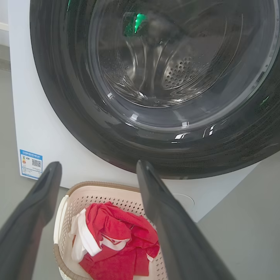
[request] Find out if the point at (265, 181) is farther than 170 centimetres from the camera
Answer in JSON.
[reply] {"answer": false}
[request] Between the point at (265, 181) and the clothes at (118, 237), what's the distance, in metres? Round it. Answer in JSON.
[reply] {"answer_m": 1.05}
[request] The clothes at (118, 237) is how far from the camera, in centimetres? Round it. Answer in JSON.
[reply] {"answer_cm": 45}
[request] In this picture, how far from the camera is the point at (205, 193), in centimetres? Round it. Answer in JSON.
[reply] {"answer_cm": 56}
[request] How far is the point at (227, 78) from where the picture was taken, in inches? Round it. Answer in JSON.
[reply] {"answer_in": 17}
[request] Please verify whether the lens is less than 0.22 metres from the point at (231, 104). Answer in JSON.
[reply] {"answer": false}
